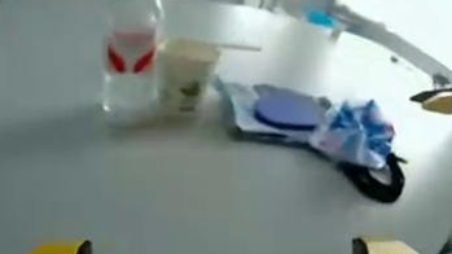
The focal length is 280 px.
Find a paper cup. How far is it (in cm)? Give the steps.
Position in the image: (185, 62)
Edge pixels: (158, 76), (210, 76)
Span in pixels = 210 − 158 = 52 px
Physical span ≈ 5.6 cm
Distance from the camera = focal length × physical span / span in pixels = 280 × 5.6 / 52 = 30.2 cm
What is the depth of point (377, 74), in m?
0.826
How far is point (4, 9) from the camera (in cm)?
56.9
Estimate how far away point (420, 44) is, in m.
1.835
